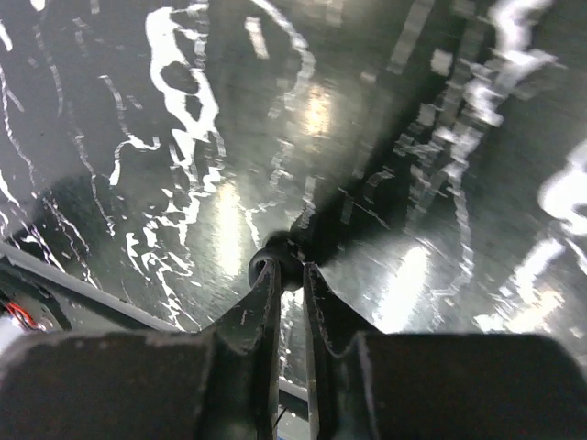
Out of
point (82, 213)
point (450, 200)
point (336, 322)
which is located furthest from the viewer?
point (82, 213)

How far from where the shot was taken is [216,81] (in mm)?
118

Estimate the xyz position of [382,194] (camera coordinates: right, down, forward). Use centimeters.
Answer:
(2.8, -1.0, 11.8)

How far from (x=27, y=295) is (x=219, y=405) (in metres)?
0.369

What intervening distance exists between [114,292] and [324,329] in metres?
0.230

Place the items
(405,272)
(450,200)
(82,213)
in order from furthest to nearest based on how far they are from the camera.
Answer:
(82,213) → (405,272) → (450,200)

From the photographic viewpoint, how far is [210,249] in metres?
0.178

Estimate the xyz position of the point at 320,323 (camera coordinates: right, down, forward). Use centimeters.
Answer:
(0.6, 2.4, 8.9)

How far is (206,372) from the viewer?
0.043m

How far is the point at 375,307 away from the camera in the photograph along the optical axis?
0.501 ft

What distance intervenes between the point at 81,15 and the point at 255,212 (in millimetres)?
93

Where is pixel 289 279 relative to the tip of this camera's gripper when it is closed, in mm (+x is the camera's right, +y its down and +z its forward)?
(-2, 4, 4)

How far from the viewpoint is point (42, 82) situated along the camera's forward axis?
156 mm

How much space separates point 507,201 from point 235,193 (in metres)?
0.097

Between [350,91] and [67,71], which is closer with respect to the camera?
[350,91]

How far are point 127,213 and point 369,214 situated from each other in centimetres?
13.2

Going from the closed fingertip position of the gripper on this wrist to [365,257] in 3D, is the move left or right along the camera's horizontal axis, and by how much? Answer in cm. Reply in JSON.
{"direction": "right", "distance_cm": 2.8}

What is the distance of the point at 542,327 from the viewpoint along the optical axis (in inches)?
4.83

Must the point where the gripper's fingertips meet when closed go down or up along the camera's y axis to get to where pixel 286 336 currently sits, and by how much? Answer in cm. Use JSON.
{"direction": "down", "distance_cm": 4.3}

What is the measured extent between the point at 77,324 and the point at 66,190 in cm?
20.3

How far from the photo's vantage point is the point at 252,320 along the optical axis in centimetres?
8.7

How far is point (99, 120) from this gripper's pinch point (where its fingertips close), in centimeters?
10.6

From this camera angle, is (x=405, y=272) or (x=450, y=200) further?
(x=405, y=272)

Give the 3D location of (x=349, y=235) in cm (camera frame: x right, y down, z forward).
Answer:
(2.0, 0.4, 13.4)

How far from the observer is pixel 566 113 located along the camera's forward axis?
3.29 inches

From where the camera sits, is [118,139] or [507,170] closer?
[507,170]

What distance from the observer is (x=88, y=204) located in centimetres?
20.3
